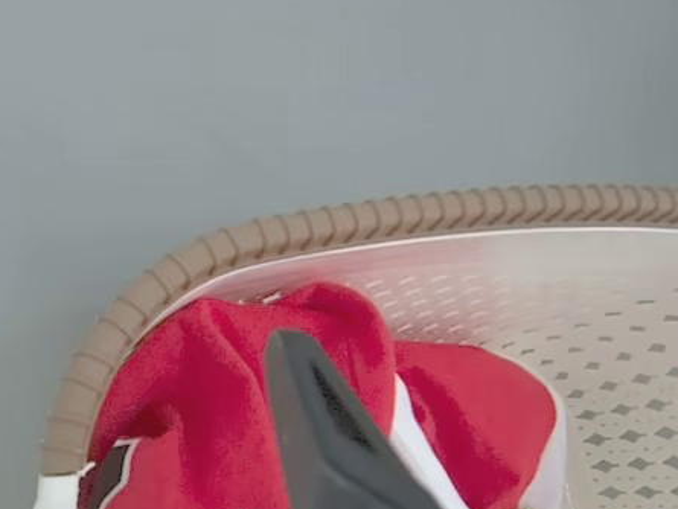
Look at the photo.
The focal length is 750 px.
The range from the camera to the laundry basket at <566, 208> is 240 mm.
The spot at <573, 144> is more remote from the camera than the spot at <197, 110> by 104 mm.
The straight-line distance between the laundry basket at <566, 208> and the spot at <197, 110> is 172 mm.
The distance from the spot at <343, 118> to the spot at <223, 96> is 61 mm.
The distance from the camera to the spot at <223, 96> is 354 mm.
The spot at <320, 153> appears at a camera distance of 373 mm.
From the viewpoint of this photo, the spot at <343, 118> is 384 mm away.
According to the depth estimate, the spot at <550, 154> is 440 mm from the camera.
